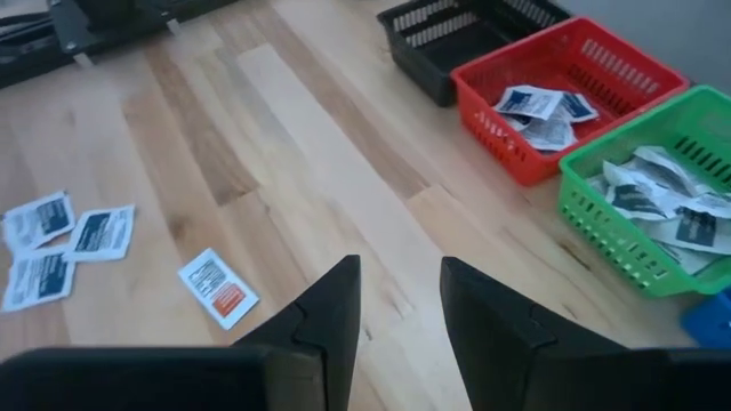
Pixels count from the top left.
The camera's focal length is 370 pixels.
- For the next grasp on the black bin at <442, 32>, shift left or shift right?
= right
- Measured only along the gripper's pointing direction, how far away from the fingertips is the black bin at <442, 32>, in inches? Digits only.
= 14.0
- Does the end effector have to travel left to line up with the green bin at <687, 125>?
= no
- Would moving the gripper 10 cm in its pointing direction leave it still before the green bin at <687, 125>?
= yes
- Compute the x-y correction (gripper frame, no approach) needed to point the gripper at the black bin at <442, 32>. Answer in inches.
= 2.9 right, 3.6 up
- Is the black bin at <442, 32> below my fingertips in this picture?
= no
